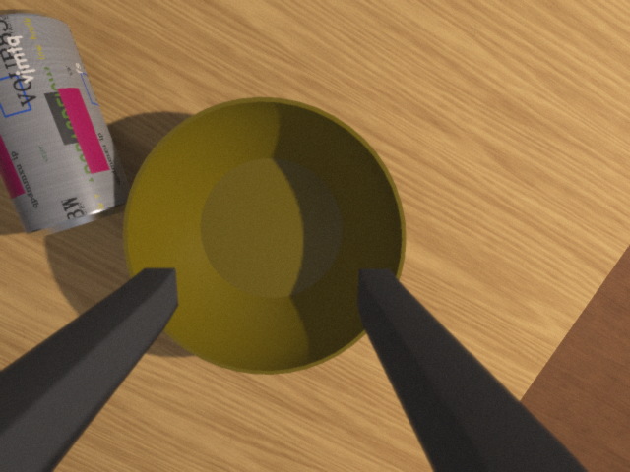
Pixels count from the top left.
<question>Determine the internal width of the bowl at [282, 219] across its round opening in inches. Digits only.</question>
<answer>6.5</answer>
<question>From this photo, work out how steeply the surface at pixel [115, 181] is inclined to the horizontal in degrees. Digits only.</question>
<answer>75</answer>
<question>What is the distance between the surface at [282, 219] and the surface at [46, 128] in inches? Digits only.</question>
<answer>6.0</answer>
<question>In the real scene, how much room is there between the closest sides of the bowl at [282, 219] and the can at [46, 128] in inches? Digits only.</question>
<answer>0.4</answer>
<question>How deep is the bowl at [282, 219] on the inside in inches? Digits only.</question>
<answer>1.9</answer>
